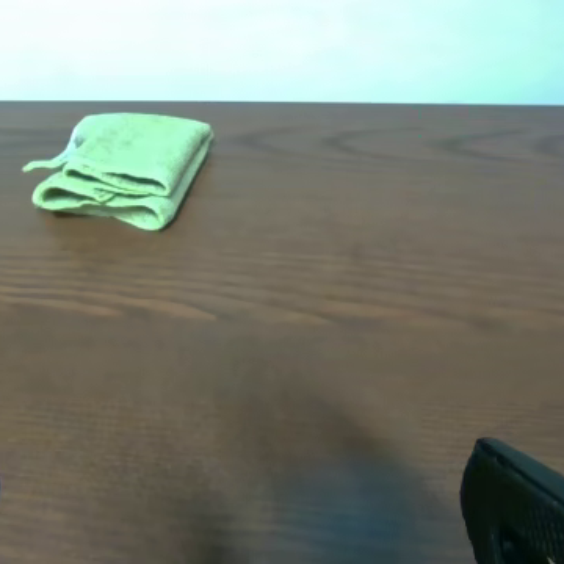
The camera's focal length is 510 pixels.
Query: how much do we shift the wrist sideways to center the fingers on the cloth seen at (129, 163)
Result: 7.5 cm left or so.
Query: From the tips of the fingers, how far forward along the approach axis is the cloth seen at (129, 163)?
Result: Around 33.2 cm to go.
